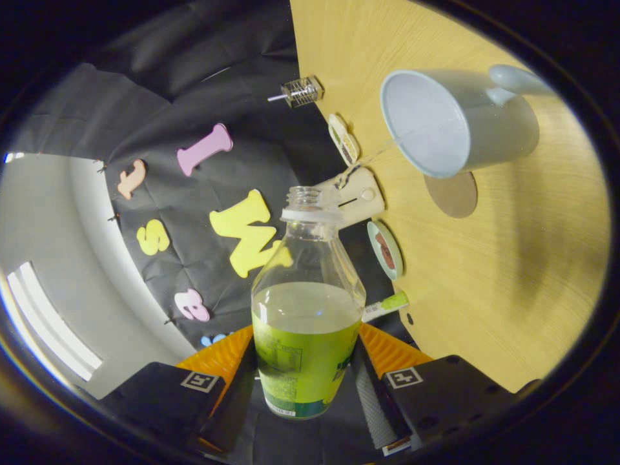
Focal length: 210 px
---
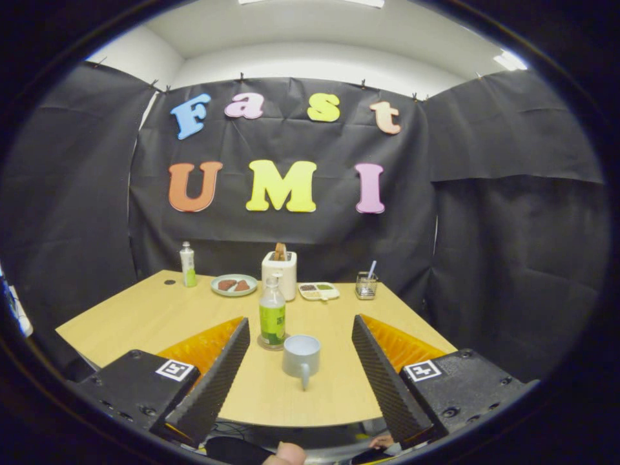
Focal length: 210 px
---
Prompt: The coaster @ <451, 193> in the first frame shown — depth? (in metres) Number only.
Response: 0.244

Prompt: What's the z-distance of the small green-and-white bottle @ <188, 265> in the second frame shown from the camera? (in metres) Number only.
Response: 0.735

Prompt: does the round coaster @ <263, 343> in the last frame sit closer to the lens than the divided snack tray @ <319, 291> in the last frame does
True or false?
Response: True.

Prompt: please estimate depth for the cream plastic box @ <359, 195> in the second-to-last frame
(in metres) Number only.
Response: 0.460

